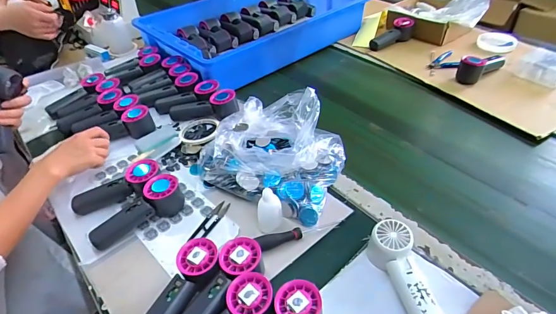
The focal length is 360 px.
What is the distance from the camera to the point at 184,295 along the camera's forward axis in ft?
1.537

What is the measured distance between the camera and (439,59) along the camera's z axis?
3.280 ft

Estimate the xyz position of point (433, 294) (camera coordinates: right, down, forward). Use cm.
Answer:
(19.7, 17.4, 45.1)

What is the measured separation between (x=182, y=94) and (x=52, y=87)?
16.00 inches

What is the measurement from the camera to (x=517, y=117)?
786 mm

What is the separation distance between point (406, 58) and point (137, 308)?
2.998 feet

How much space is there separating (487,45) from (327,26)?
1.565ft

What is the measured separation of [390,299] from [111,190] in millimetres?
491

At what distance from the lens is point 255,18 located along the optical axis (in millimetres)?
1208

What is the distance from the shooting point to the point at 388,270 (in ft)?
1.613

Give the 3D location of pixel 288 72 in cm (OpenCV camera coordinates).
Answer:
(2.9, -23.4, 99.2)

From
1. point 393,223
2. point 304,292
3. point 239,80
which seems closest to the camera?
point 304,292

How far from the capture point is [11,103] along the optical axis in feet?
2.164

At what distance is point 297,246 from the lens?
1.821 ft

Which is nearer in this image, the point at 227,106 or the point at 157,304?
the point at 157,304

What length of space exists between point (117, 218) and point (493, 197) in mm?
706

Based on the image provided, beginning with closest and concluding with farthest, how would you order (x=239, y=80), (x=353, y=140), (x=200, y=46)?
(x=353, y=140)
(x=239, y=80)
(x=200, y=46)

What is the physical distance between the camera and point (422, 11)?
3.822 ft

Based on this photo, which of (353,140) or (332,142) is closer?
(332,142)

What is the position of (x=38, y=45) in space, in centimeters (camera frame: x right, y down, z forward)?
(-74.6, -34.7, 111.1)

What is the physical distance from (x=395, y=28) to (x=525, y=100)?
0.431 metres

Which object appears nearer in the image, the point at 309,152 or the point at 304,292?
the point at 304,292

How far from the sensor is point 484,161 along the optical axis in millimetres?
828
